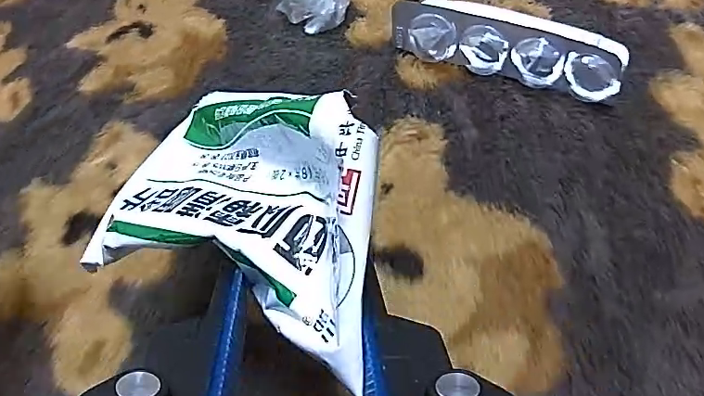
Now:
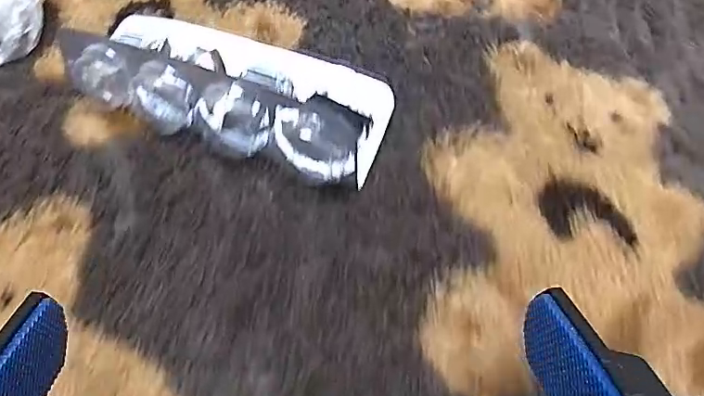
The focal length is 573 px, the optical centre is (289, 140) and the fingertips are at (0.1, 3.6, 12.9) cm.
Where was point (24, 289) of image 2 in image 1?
[403, 180]
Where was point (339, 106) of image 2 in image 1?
[607, 53]
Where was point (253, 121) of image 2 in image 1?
[553, 63]
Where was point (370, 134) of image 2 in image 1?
[619, 74]
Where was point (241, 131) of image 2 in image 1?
[543, 70]
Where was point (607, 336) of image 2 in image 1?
out of view
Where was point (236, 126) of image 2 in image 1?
[540, 67]
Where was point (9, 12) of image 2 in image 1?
out of view
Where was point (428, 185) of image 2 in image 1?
[658, 104]
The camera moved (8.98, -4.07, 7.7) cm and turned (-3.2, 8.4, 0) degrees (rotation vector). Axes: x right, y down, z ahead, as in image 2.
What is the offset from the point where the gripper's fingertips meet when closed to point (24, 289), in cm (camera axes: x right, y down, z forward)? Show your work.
In image 1: (403, 180)
Lens distortion: too large to triangulate
Depth by eye: about 15.2 cm
Right of the camera: about -7.8 cm
Down from the camera: about 4.4 cm
From the fingertips = (right, down, depth) - fingertips = (-7.8, 4.4, 15.2) - (0.1, 3.6, 12.9) = (-7.9, 0.8, 2.3) cm
Between the fingers? no
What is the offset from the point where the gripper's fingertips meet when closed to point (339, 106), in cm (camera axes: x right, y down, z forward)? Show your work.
In image 1: (607, 53)
Lens distortion: too large to triangulate
Depth by eye: about 15.2 cm
Right of the camera = (x - centre x) * depth / focal length = (339 - 289) * 15.2 / 573 = 1.3 cm
Down from the camera = (y - centre y) * depth / focal length = (106 - 140) * 15.2 / 573 = -0.9 cm
From the fingertips = (right, down, depth) - fingertips = (1.3, -0.9, 15.2) - (0.1, 3.6, 12.9) = (1.2, -4.5, 2.3) cm
Between the fingers? no
